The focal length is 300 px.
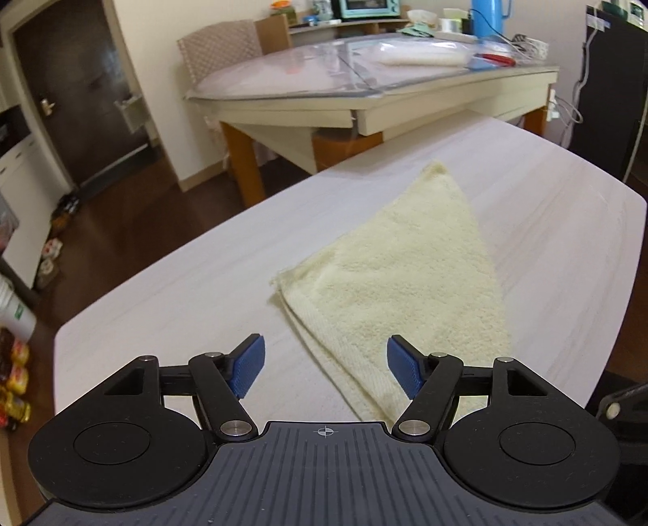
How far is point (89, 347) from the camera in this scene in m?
0.243

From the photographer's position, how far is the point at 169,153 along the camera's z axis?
1.542 m

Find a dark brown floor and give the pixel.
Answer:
(134, 194)

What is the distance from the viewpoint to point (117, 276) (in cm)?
131.0

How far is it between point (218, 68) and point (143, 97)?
1.485 feet

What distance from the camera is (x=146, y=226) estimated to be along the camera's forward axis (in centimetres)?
156.5

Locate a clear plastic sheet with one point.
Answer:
(307, 73)

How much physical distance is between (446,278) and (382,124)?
0.864ft

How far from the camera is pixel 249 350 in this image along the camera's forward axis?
0.119 meters

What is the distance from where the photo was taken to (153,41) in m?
1.059

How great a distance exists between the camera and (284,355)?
22.0 centimetres

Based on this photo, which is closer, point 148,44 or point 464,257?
point 464,257

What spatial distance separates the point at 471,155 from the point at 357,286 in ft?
0.922

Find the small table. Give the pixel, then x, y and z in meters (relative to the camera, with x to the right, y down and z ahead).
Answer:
(170, 275), at (-0.166, 0.010, 0.299)

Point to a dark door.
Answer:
(77, 84)

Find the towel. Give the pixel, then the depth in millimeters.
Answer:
[405, 275], 253 millimeters

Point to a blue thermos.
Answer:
(486,18)

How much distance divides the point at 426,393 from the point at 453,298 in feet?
0.553

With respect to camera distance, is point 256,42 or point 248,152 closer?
point 248,152

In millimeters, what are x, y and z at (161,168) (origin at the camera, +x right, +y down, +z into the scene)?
(-1297, -779, 2091)

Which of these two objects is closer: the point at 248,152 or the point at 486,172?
the point at 486,172

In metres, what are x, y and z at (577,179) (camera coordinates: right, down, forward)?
(0.373, -0.128, 0.315)

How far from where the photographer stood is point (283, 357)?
0.219 m
